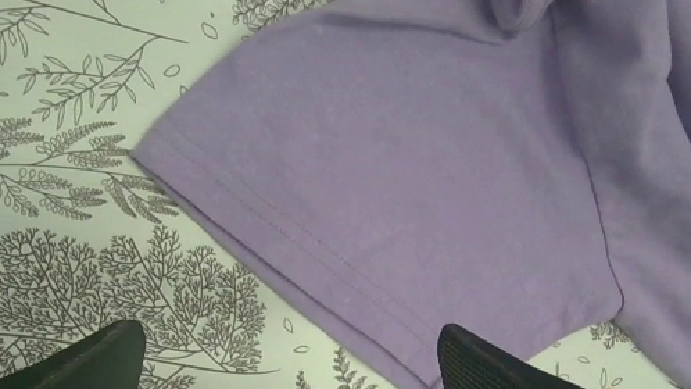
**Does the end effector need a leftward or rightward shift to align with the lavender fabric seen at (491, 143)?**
right

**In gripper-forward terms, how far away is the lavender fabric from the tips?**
0.115 m

